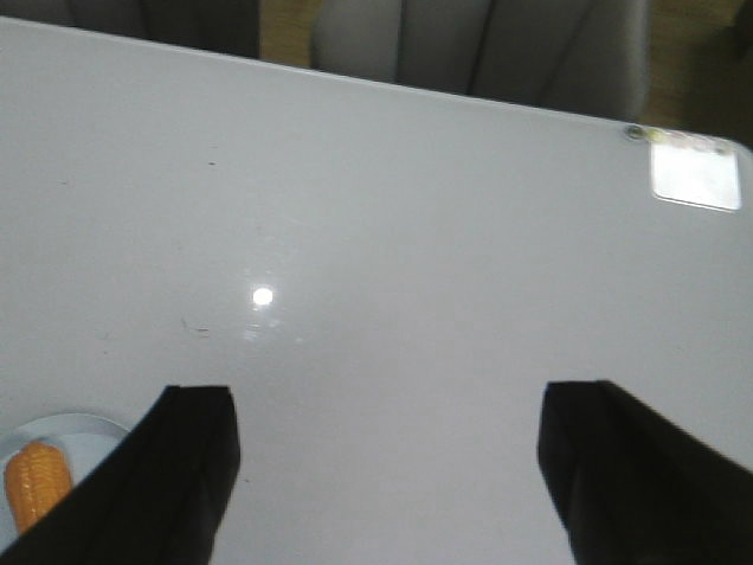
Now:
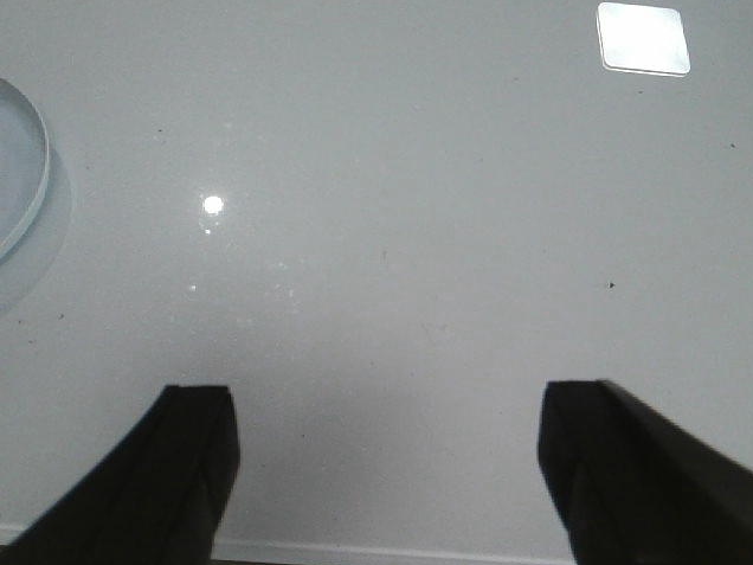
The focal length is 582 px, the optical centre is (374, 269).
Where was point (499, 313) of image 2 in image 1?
out of view
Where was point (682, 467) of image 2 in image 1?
on the gripper
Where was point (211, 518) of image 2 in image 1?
on the gripper
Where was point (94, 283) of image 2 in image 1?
out of view
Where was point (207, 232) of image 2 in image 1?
out of view
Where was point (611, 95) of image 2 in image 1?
hidden
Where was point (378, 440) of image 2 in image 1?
out of view
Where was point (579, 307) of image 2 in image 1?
out of view
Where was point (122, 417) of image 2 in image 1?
out of view
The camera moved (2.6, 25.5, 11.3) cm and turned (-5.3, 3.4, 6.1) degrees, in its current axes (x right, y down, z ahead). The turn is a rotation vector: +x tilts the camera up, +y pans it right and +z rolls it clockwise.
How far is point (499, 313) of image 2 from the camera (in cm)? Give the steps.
Match in image 1: out of view, so can't triangulate
Depth by eye ≈ 37.3 cm
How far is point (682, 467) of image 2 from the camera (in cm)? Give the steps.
Match in image 1: it moves with the camera, so can't triangulate
Depth by eye ≈ 8.1 cm
